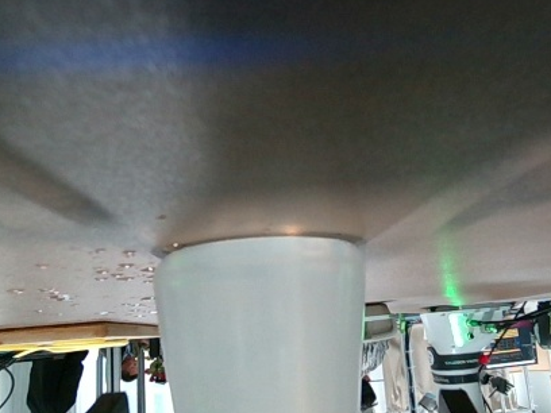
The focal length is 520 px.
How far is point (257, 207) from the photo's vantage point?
4.69 inches

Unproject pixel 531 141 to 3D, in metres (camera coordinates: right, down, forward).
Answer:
(0.045, -0.011, 0.088)

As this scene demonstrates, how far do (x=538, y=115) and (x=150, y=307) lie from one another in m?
0.37

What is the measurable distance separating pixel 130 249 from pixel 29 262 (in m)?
0.04

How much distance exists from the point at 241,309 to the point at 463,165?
0.08 metres

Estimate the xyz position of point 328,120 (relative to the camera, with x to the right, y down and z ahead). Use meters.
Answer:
(0.008, -0.012, 0.076)

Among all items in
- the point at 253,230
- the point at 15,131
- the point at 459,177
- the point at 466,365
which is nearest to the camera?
the point at 15,131

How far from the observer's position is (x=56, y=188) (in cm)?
10.0

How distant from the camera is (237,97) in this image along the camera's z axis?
6.8cm

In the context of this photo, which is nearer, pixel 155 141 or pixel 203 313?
pixel 155 141

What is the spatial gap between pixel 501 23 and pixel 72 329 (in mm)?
586

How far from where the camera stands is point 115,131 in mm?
77

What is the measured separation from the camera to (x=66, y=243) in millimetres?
148

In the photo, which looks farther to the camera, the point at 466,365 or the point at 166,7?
the point at 466,365

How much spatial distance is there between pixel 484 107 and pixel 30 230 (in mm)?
107

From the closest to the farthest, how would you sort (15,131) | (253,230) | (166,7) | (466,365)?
(166,7)
(15,131)
(253,230)
(466,365)

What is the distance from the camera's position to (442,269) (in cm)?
28.7

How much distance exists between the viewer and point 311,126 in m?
0.08

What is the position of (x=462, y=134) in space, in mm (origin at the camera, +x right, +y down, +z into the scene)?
(31, -12, 84)

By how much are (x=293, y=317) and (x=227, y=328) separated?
0.02 m

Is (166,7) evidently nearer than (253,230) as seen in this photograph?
Yes

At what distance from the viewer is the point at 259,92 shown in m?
0.07

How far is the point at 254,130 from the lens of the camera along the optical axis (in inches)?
3.04
